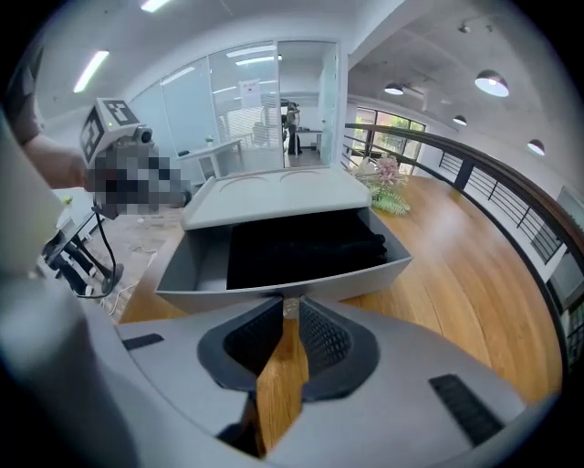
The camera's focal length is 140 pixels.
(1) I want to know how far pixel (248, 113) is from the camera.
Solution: 1.76 m
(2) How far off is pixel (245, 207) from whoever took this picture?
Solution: 0.16 m
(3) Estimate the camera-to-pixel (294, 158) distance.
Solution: 3.50 m
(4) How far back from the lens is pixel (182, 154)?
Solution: 1.45 m
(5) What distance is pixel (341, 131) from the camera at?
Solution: 1.86 m
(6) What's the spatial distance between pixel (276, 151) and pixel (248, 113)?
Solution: 0.77 m
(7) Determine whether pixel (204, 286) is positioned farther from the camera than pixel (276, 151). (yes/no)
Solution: no
